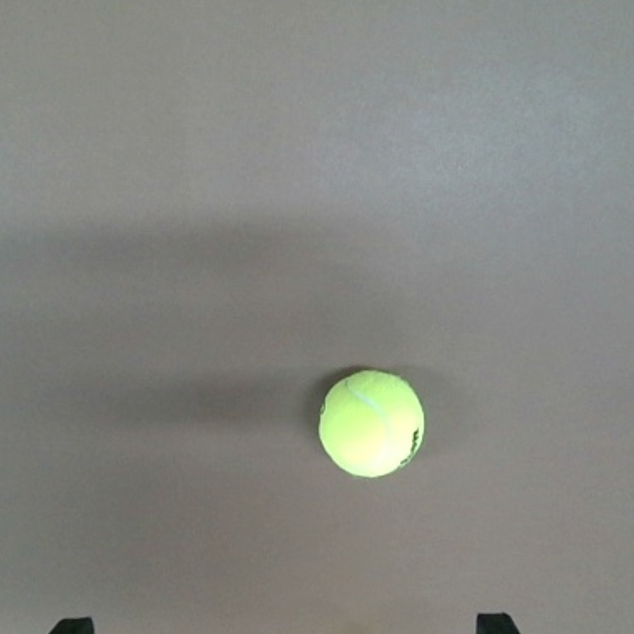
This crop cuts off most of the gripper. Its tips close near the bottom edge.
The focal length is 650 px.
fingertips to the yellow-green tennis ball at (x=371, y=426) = 9.1 in.
